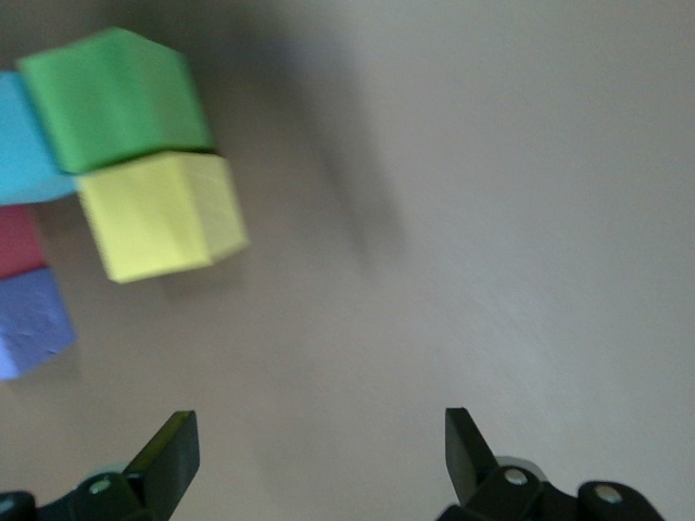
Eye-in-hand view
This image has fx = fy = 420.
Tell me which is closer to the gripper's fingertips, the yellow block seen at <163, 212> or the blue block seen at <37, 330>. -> the yellow block
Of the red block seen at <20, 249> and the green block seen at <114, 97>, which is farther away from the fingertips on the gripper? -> the red block
